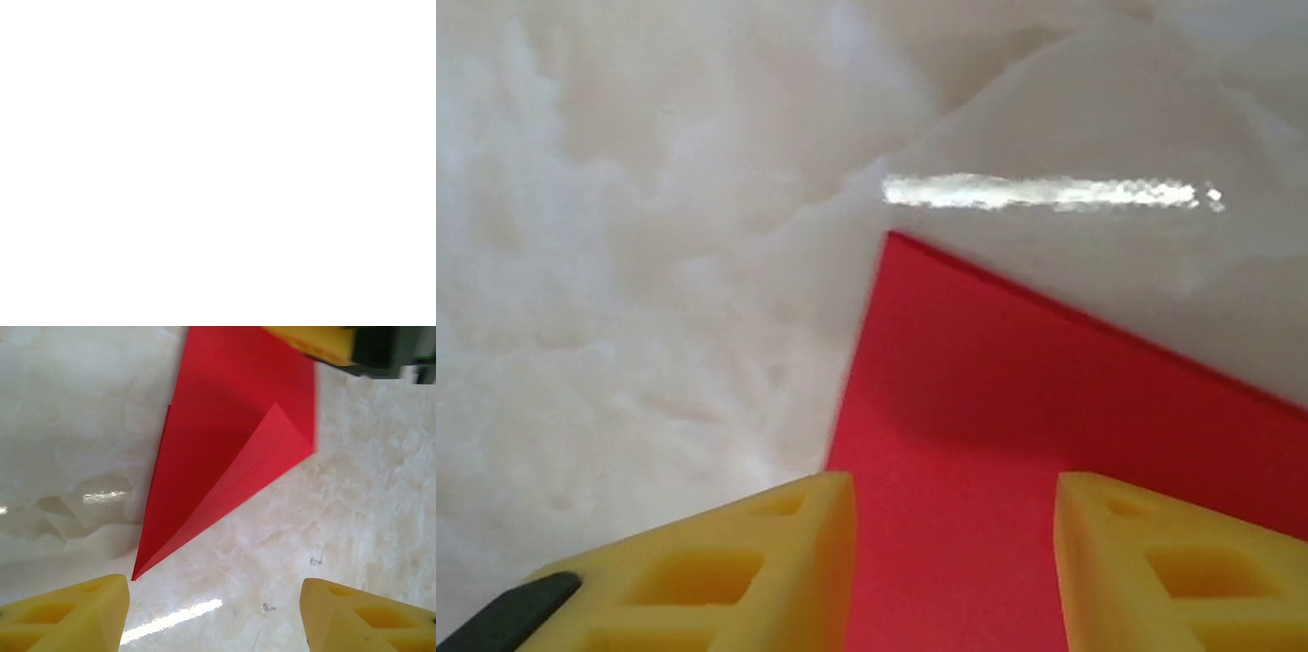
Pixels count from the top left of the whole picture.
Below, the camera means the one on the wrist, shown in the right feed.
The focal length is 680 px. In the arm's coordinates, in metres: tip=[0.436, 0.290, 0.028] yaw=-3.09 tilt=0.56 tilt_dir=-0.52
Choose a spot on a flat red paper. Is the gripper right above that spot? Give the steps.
Flat red paper: pixel (1090, 415)
Where the gripper would land: (996, 463)
Error right in the image ≈ 0.015 m
Error up in the image ≈ 0.010 m
Image right, in the arm's axes = (cos(yaw), sin(yaw)) = (cos(-3.09), sin(-3.09)) = (-0.999, -0.052)
Image up, in the arm's axes = (-sin(yaw), cos(yaw)) = (0.052, -0.999)
Move = error right × image right + error up × image up = 0.015 × (-0.999, -0.052) + 0.010 × (0.052, -0.999) = (-0.014, -0.011) m
Target = tip + move = (0.436, 0.290) + (-0.014, -0.011) = (0.422, 0.279) m
Length of the move = √((-0.014)² + (-0.011)²) = 0.018 m
Lined up (within 0.02 m)? 0.018 < 0.02, so yes
